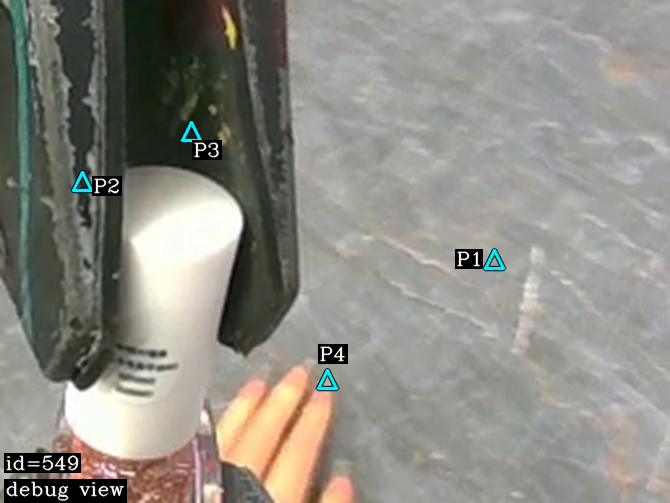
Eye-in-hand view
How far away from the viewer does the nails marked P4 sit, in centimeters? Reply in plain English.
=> About 51.5 centimetres.
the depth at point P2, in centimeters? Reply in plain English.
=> About 9.4 centimetres.
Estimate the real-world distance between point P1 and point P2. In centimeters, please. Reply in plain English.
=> Roughly 47.5 centimetres in a straight line.
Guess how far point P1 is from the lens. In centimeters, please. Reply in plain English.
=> It's about 55.7 centimetres away.
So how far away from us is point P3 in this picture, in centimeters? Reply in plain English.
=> Approximately 10.8 centimetres.
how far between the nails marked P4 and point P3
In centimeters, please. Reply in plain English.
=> Estimated: 41.4 centimetres.
